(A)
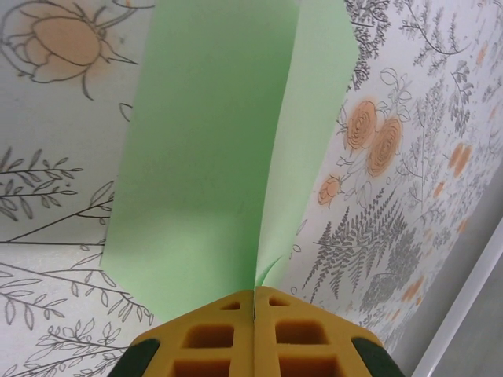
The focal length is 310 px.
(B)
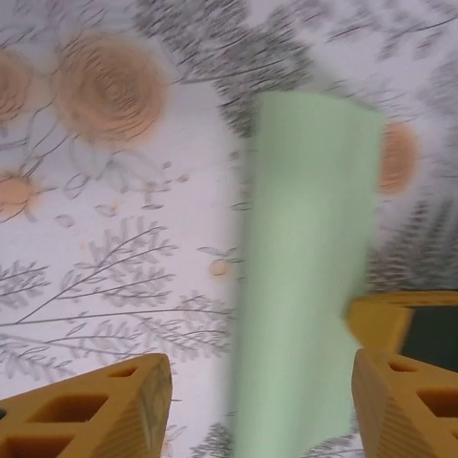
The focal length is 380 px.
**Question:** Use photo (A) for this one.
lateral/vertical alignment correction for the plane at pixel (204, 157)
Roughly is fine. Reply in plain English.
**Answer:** 0.02 meters left and 0.04 meters up, roughly.

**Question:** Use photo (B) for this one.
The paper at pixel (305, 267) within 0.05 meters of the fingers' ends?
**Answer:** no

